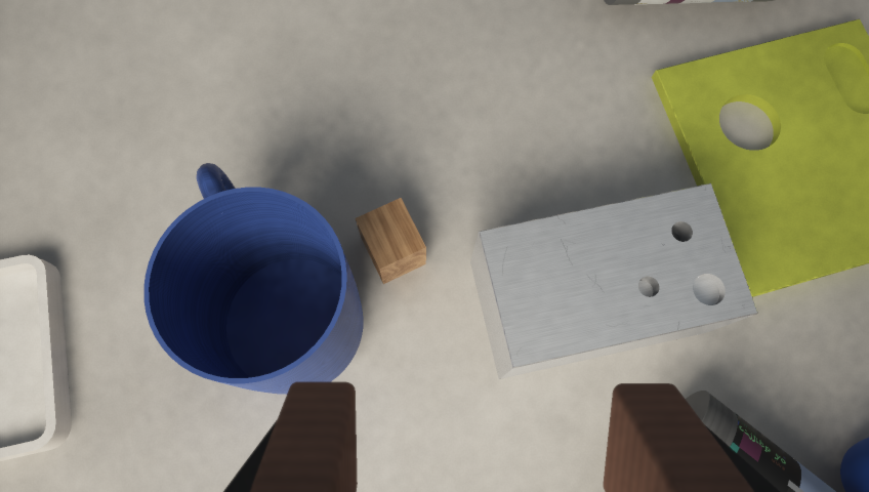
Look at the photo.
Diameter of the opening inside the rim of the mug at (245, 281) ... 3 inches
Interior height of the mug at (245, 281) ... 4 inches
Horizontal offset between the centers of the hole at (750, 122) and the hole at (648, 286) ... 5 inches
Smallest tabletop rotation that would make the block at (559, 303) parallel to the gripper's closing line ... 13 degrees
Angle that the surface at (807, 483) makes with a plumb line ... 51 degrees
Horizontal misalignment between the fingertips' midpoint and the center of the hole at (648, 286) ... 4 inches
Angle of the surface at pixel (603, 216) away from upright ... 90 degrees
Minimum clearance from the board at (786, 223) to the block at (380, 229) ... 6 inches
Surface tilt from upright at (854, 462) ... 9 degrees
